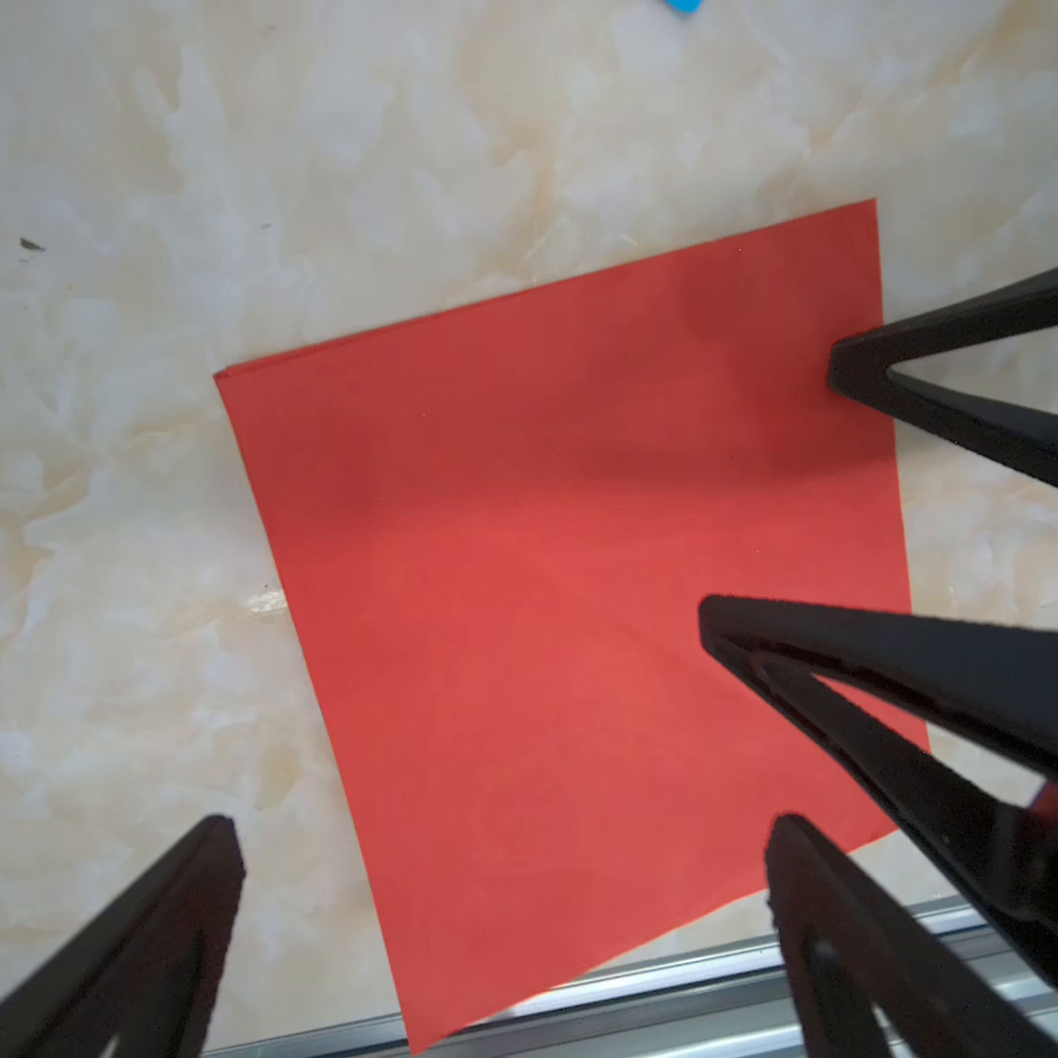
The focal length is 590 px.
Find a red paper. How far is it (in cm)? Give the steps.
Pixel: (577, 453)
Opposite edges: (544, 286), (710, 910)
Span in the image = √((710 - 544)² + (910 - 286)²) = 646 px
Actual span ≈ 20.9 cm
Depth = focal length × actual span / span in the image = 590 × 20.9 / 646 = 19.1 cm
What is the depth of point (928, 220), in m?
0.174
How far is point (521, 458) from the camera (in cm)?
17.7
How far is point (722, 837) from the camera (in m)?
0.209
